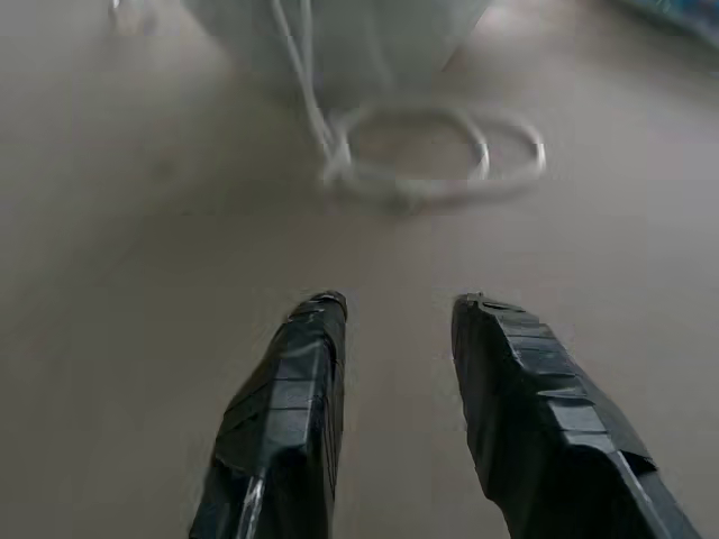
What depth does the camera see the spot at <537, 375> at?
Depth: 0.063 m.
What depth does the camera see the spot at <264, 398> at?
Depth: 0.063 m.
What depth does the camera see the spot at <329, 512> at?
Depth: 0.069 m.
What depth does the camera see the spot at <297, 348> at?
Depth: 0.072 m.
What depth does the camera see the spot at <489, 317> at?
Depth: 0.075 m.
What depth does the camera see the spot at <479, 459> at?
Depth: 0.074 m.
